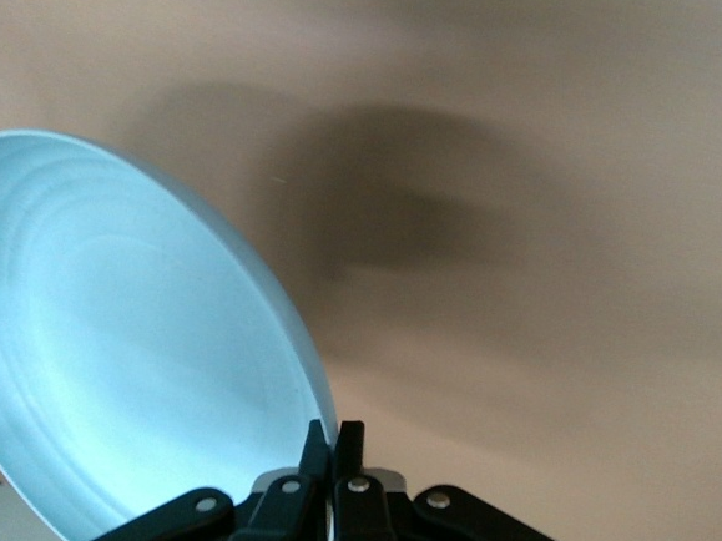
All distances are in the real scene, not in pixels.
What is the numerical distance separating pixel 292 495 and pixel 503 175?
154mm

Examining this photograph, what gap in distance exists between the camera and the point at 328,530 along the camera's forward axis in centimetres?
13.0

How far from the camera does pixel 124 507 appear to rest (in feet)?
0.734

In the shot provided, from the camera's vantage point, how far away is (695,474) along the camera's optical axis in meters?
0.251

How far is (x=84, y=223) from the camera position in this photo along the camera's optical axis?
0.181 metres

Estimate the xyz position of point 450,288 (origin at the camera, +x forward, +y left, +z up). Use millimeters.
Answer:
(250, -47, -9)

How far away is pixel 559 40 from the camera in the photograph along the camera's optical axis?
171 millimetres

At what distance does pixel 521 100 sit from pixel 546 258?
73mm

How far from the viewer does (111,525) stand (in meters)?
0.222

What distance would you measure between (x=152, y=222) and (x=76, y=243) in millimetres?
43

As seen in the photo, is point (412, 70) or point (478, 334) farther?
point (478, 334)

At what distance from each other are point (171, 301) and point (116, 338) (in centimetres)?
4.2

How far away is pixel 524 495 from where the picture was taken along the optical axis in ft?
1.033

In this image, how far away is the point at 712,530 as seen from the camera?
0.877ft

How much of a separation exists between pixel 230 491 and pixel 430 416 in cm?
14.7

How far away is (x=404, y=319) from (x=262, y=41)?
0.159 m

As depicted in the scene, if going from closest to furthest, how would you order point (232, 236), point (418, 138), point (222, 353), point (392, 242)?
point (232, 236)
point (222, 353)
point (418, 138)
point (392, 242)

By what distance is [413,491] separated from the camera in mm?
361

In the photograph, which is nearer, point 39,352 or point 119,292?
point 119,292

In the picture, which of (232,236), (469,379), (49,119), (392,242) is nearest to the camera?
(232,236)

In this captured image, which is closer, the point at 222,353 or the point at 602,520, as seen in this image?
the point at 222,353

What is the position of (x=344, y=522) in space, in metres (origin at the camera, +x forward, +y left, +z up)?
(0.097, 0.003, -0.051)

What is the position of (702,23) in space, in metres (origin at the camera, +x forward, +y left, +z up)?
(0.153, -0.111, 0.080)
